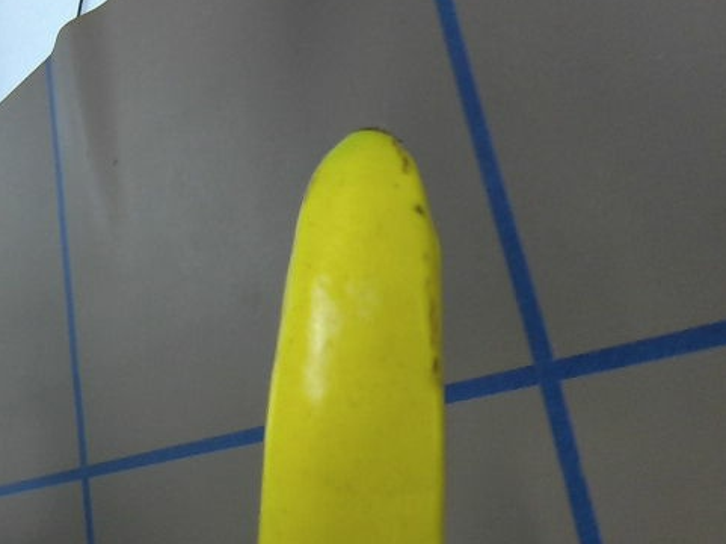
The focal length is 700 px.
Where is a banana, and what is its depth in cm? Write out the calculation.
Pixel: (352, 505)
Endpoints: (269, 404), (442, 404)
Span in the image = 442 - 269 = 173 px
True span ≈ 2.9 cm
Distance from the camera = focal length · true span / span in the image = 700 · 2.9 / 173 = 11.7 cm
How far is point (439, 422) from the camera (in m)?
0.115
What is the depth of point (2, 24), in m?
0.975
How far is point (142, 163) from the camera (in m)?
0.557
